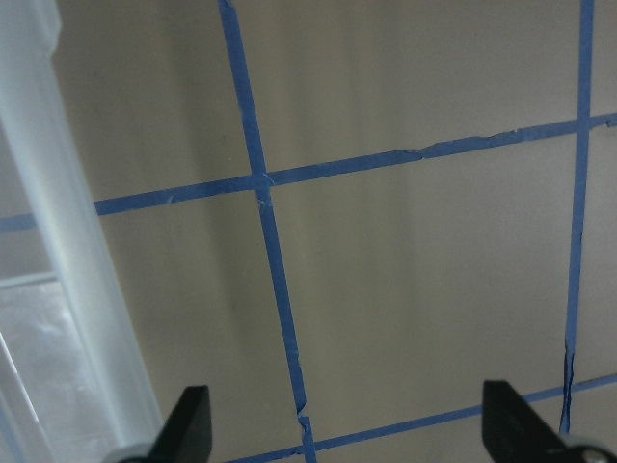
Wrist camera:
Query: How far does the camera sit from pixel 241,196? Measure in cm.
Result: 31.1cm
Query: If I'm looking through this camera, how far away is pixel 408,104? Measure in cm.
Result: 30.6cm
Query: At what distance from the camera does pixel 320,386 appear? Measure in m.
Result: 0.372m
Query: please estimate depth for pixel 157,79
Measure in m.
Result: 0.280m
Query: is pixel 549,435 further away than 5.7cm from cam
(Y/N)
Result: Y
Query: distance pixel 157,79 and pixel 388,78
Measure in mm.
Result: 149mm
